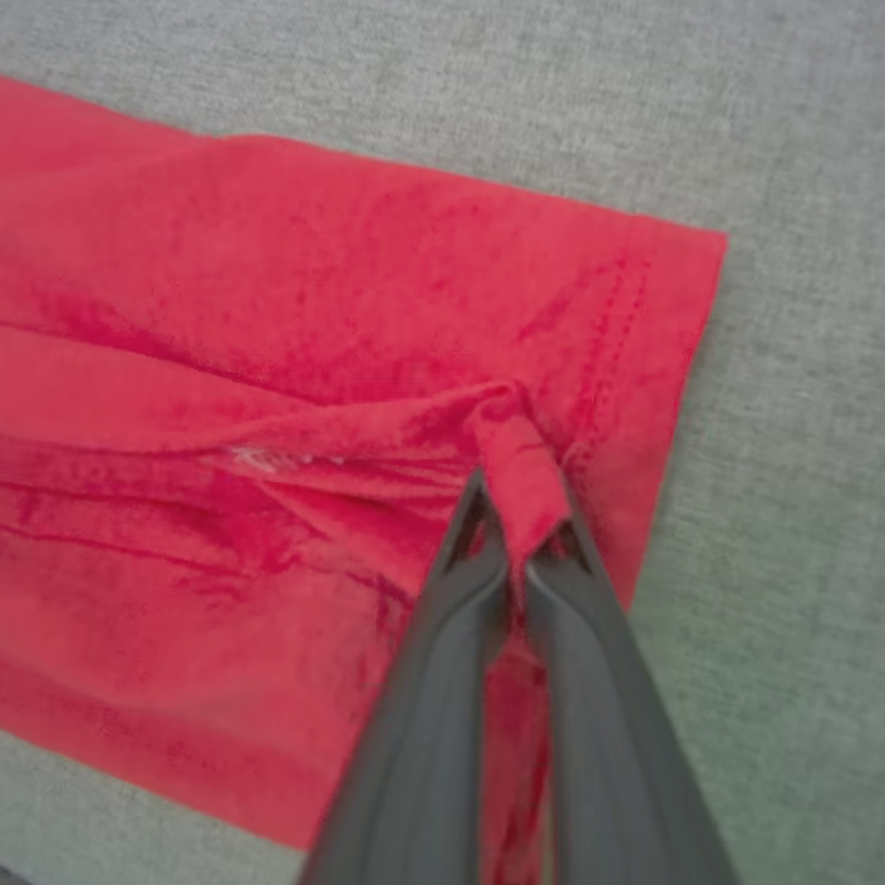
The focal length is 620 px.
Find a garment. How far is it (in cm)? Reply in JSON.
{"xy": [131, 359], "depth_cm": 12.7}
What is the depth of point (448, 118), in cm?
12.7
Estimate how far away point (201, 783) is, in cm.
12.1
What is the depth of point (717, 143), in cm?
12.1
